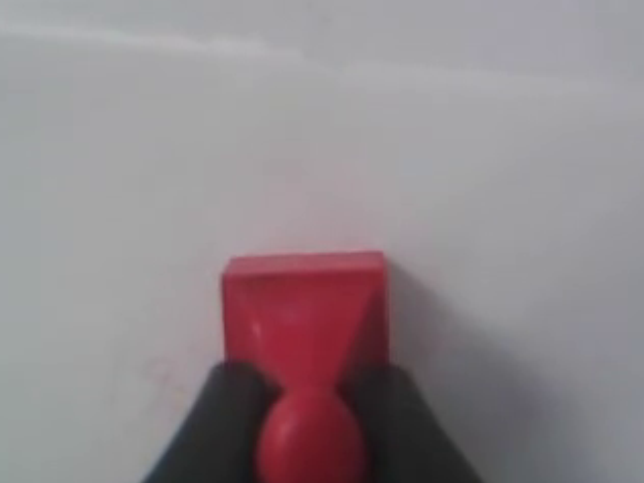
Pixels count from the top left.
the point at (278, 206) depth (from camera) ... 12.4 centimeters.
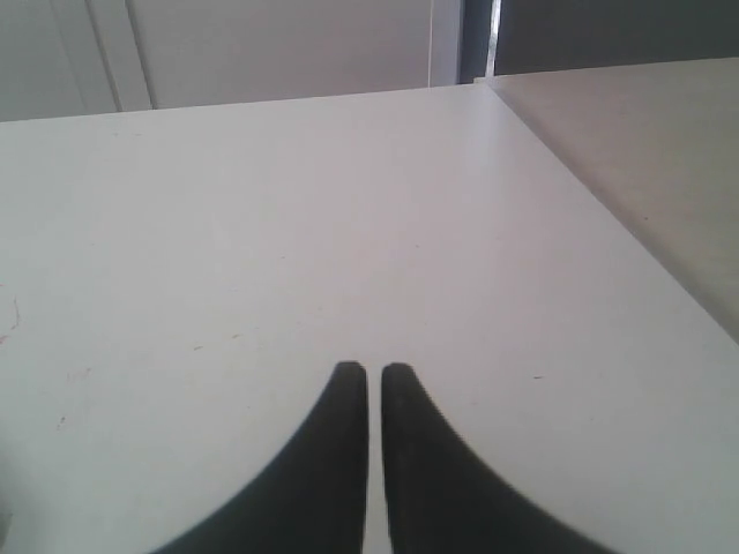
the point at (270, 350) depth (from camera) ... 35.5 centimeters.
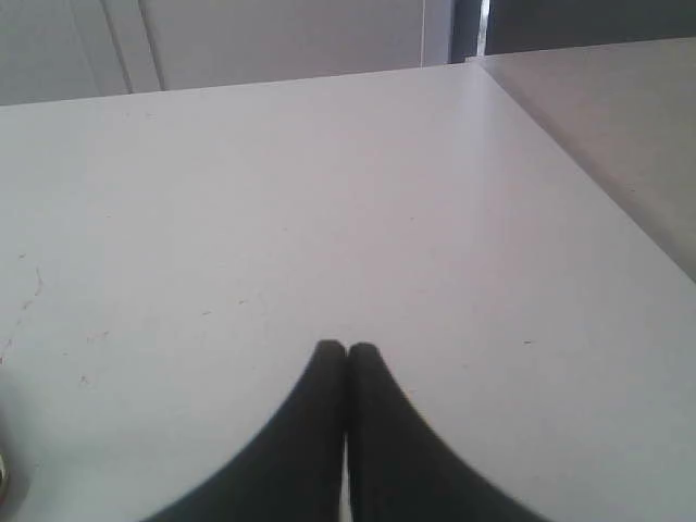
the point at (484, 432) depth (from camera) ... 27.9 centimeters.
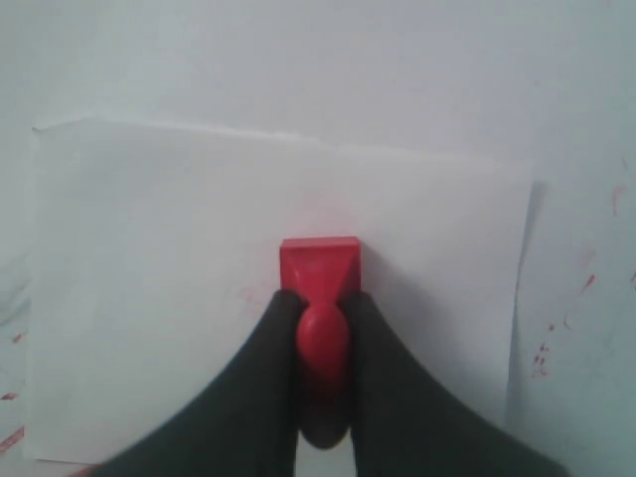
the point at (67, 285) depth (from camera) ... 12.9 centimeters.
